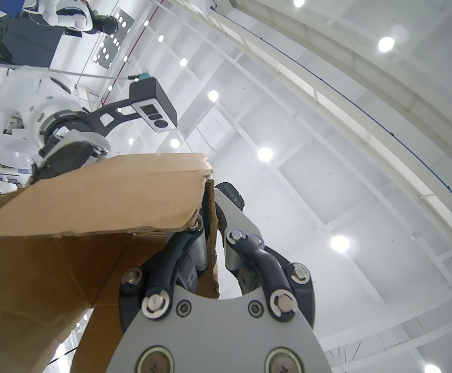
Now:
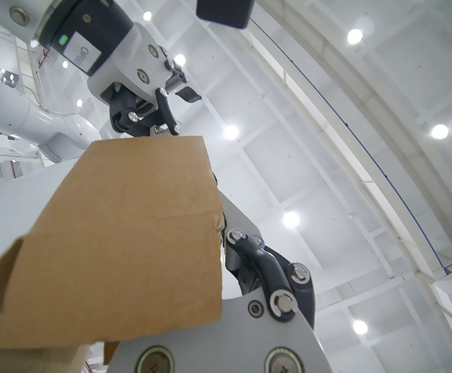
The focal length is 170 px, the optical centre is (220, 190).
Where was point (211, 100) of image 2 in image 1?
[244, 126]
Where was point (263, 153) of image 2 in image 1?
[301, 172]
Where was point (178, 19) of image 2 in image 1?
[210, 62]
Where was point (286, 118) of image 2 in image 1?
[322, 134]
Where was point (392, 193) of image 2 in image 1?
out of view
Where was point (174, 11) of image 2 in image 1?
[206, 55]
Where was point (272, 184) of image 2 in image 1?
[313, 205]
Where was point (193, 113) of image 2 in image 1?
[227, 140]
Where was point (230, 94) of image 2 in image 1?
[261, 119]
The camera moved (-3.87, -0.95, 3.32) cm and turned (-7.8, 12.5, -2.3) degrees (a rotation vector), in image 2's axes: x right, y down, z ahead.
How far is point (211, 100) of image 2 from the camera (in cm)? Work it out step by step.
Same point in image 1: (244, 126)
Lens distortion: small
Corrected for the turn = (244, 126) rotated by (7.8, -12.5, 2.3) degrees = (210, 99)
Disparity in x = 210 - 211 = -1 px, too small to triangulate
Depth ≈ 537.6 cm
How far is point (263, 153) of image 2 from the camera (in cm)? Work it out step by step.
Same point in image 1: (301, 172)
Lens distortion: small
Corrected for the turn = (301, 172) rotated by (7.8, -12.5, 2.3) degrees = (261, 153)
Disparity in x = 261 - 263 = -2 px, too small to triangulate
Depth ≈ 496.6 cm
